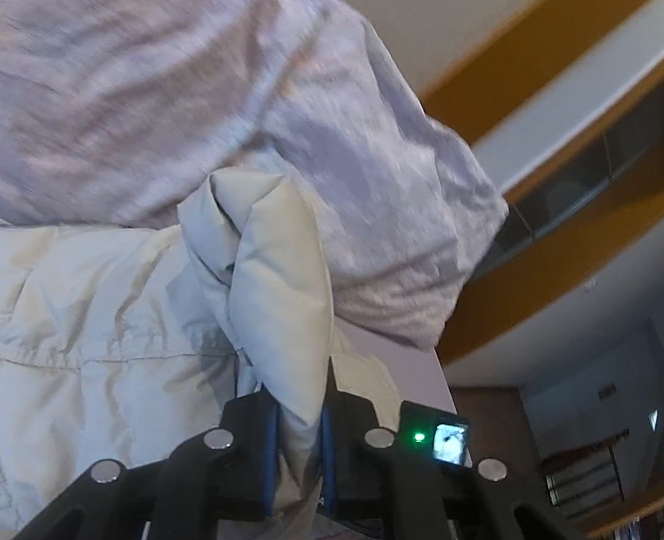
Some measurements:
Seen from the camera, the jacket @ column 277, row 283 lies at a depth of 101 mm.
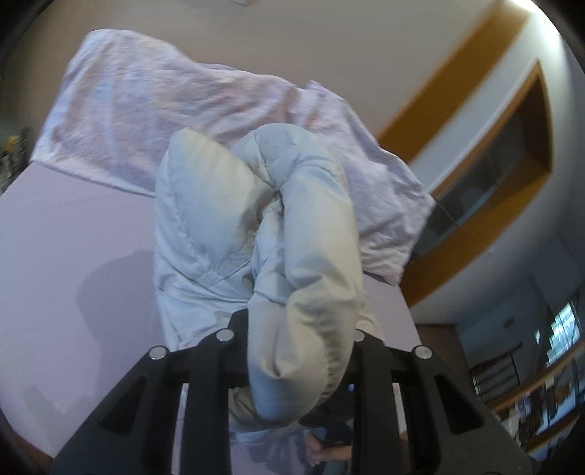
Seen from the camera, the spot at column 144, row 135 lies at a depth of 311 mm.
